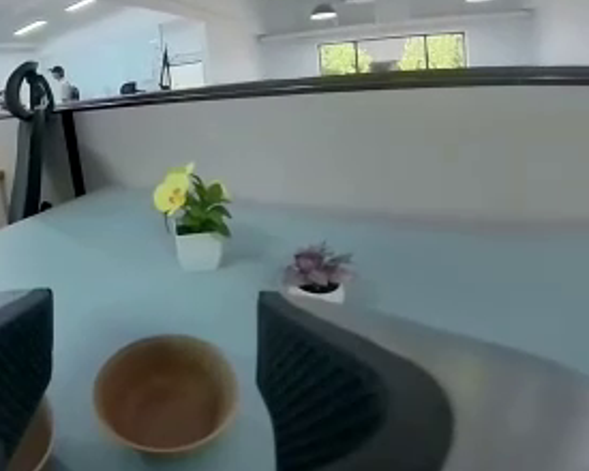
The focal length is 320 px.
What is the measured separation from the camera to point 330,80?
0.611 meters

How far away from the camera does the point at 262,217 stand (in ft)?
2.176

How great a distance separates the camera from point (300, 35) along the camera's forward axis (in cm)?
507.1

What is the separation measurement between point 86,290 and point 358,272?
385 millimetres

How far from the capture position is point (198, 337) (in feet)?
1.195

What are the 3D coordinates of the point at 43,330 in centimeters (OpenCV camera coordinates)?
(-6.5, 3.2, 7.4)

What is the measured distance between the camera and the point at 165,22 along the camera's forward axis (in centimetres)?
409.1

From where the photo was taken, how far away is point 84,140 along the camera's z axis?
792mm

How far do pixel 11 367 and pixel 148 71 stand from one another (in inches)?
207.98

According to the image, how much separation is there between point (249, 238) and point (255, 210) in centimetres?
12.4

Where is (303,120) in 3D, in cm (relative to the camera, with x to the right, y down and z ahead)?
(2.6, -22.1, 63.5)

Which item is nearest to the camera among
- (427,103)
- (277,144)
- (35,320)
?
(35,320)

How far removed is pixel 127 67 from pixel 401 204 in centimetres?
503.7

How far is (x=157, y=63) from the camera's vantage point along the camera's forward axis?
4.194 meters

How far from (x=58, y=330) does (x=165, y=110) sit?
56.4 cm

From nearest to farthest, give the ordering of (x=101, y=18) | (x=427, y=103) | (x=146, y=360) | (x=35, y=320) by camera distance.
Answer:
(x=35, y=320)
(x=146, y=360)
(x=427, y=103)
(x=101, y=18)

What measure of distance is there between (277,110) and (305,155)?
107mm

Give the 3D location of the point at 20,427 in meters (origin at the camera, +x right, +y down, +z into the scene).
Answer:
(-0.064, 0.058, 0.064)

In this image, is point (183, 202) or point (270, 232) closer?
point (183, 202)

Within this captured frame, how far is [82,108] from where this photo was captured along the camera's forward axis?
746 millimetres

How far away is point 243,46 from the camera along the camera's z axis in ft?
16.224

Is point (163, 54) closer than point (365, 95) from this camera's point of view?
No

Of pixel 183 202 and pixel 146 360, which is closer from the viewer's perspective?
pixel 146 360
